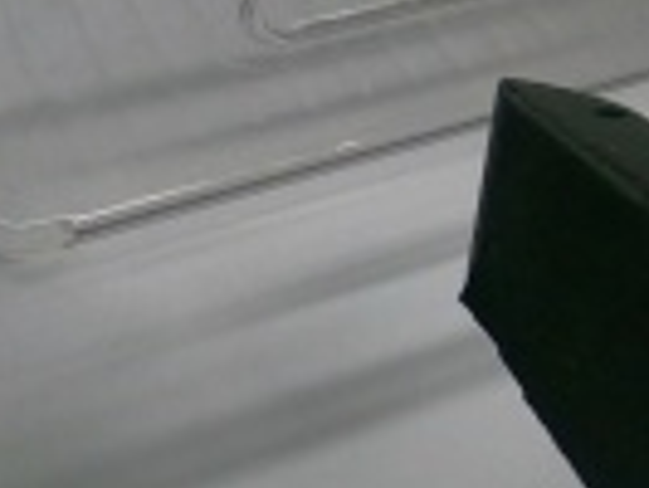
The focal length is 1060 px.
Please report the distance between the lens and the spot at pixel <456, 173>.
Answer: ~0.185 meters
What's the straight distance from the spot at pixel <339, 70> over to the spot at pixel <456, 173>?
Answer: ~0.027 meters
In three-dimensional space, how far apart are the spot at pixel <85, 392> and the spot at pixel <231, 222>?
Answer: ~0.038 meters
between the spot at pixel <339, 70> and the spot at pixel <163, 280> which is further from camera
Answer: the spot at pixel <339, 70>
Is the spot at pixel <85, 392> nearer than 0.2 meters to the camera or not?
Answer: yes
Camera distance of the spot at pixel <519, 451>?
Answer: ~0.161 meters
